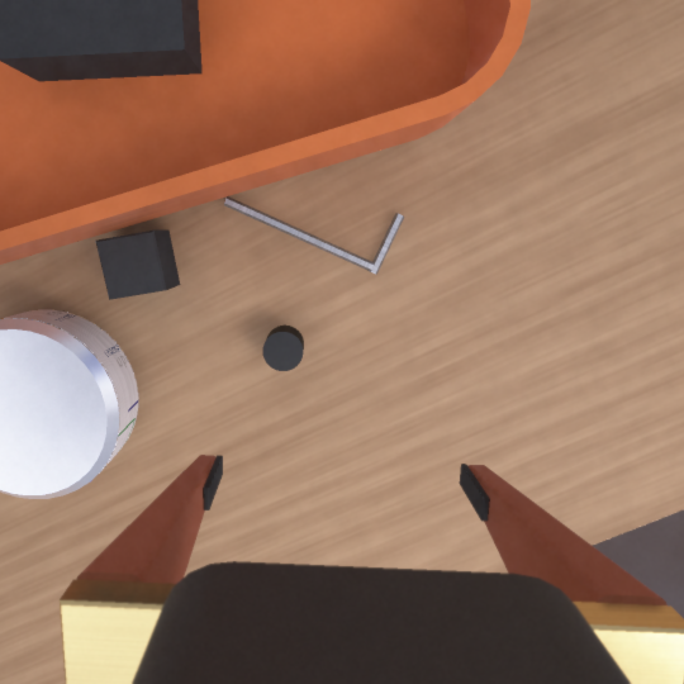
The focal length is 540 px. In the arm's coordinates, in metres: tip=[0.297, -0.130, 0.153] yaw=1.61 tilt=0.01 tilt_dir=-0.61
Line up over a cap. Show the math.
Cap: pixel (284, 348)
Where the gripper would land: (330, 370)
Error right in the picture: about -0.021 m
Error up in the picture: about 0.014 m
Picture right, in the arm's axes = (cos(yaw), sin(yaw)) = (cos(1.61), sin(1.61)) = (-0.039, 0.999)
Picture up, in the arm's axes = (-sin(yaw), cos(yaw)) = (-0.999, -0.039)
Move = error right * picture right + error up * picture up = -0.021 * (-0.039, 0.999) + 0.014 * (-0.999, -0.039) = (-0.013, -0.022) m
Goal = tip + move = (0.297, -0.130) + (-0.013, -0.022) = (0.284, -0.152) m
Distance to move = sqrt((-0.013)^2 + (-0.022)^2) = 0.026 m
Lined up before the move (within 0.02 m)? 0.026 >= 0.02, so no
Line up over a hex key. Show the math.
Hex key: pixel (321, 242)
Where the gripper would land: (330, 370)
Error right in the picture: about -0.007 m
Error up in the picture: about 0.061 m
Picture right, in the arm's axes = (cos(yaw), sin(yaw)) = (cos(1.61), sin(1.61)) = (-0.039, 0.999)
Picture up, in the arm's axes = (-sin(yaw), cos(yaw)) = (-0.999, -0.039)
Move = error right * picture right + error up * picture up = -0.007 * (-0.039, 0.999) + 0.061 * (-0.999, -0.039) = (-0.061, -0.009) m
Goal = tip + move = (0.297, -0.130) + (-0.061, -0.009) = (0.236, -0.139) m
Distance to move = sqrt((-0.061)^2 + (-0.009)^2) = 0.062 m
Lined up before the move (within 0.02 m)? 0.062 >= 0.02, so no
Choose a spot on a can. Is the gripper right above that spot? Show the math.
Can: pixel (36, 403)
Where the gripper would land: (330, 370)
Error right in the picture: about -0.129 m
Error up in the picture: about -0.010 m
Picture right, in the arm's axes = (cos(yaw), sin(yaw)) = (cos(1.61), sin(1.61)) = (-0.039, 0.999)
Picture up, in the arm's axes = (-sin(yaw), cos(yaw)) = (-0.999, -0.039)
Move = error right * picture right + error up * picture up = -0.129 * (-0.039, 0.999) + (-0.010) * (-0.999, -0.039) = (0.015, -0.128) m
Goal = tip + move = (0.297, -0.130) + (0.015, -0.128) = (0.312, -0.258) m
Distance to move = sqrt(0.015^2 + (-0.128)^2) = 0.129 m
Lined up (within 0.02 m)? 0.129 >= 0.02, so no
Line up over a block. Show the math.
Block: pixel (98, 38)
Where the gripper would land: (330, 370)
Error right in the picture: about -0.093 m
Error up in the picture: about 0.136 m
Picture right, in the arm's axes = (cos(yaw), sin(yaw)) = (cos(1.61), sin(1.61)) = (-0.039, 0.999)
Picture up, in the arm's axes = (-sin(yaw), cos(yaw)) = (-0.999, -0.039)
Move = error right * picture right + error up * picture up = -0.093 * (-0.039, 0.999) + 0.136 * (-0.999, -0.039) = (-0.132, -0.098) m
Goal = tip + move = (0.297, -0.130) + (-0.132, -0.098) = (0.165, -0.228) m
Distance to move = sqrt((-0.132)^2 + (-0.098)^2) = 0.164 m
Lined up before the move (within 0.02 m)? 0.164 >= 0.02, so no
